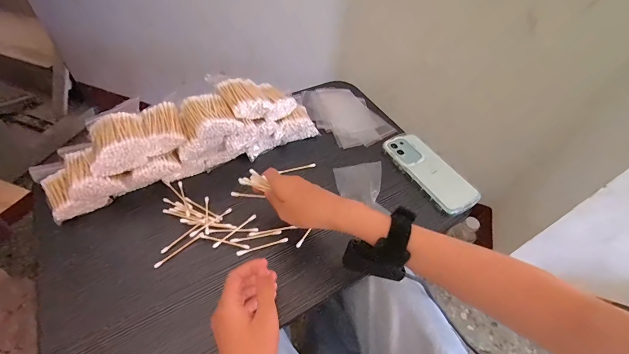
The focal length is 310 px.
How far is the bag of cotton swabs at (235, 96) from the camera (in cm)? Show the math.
Edges: (205, 77), (273, 106)
Physical span across the line of sight ≈ 11.2 cm
Span in pixels = √((273 - 205)² + (106 - 77)²) = 74 px
Distance from the camera = focal length · physical span / span in pixels = 310 · 11.2 / 74 = 46.9 cm
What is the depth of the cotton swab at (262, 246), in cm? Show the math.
Edges: (236, 254), (288, 238)
Physical span across the line of sight ≈ 7.3 cm
Span in pixels = √((288 - 236)² + (254 - 238)²) = 54 px
Distance from the camera = focal length · physical span / span in pixels = 310 · 7.3 / 54 = 41.9 cm
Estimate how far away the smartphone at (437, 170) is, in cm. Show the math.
Edges: (390, 138), (469, 209)
Physical span across the line of sight ≈ 17.4 cm
Span in pixels = √((469 - 390)² + (209 - 138)²) = 106 px
Distance from the camera = focal length · physical span / span in pixels = 310 · 17.4 / 106 = 50.9 cm
